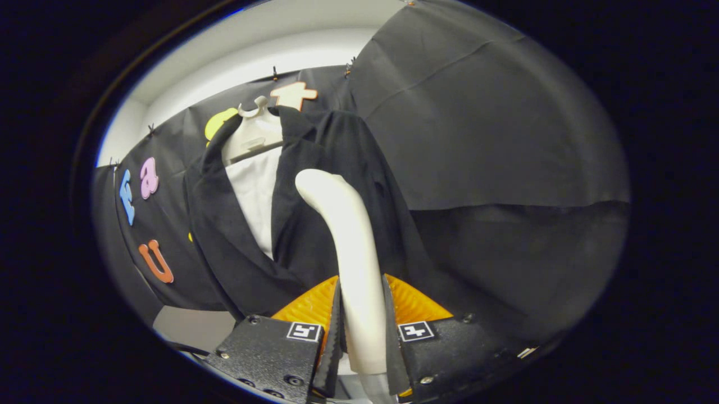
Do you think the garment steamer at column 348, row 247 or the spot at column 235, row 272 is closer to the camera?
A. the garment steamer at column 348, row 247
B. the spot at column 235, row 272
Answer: A. the garment steamer at column 348, row 247
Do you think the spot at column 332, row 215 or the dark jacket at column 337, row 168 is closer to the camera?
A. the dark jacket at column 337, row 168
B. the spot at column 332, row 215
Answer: B. the spot at column 332, row 215
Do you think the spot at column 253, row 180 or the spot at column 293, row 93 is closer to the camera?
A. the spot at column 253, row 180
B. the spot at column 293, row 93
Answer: A. the spot at column 253, row 180
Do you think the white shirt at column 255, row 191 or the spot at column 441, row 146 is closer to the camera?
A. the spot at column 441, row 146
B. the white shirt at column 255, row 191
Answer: B. the white shirt at column 255, row 191
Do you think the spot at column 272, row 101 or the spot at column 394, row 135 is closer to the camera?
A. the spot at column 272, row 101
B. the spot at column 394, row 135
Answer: B. the spot at column 394, row 135
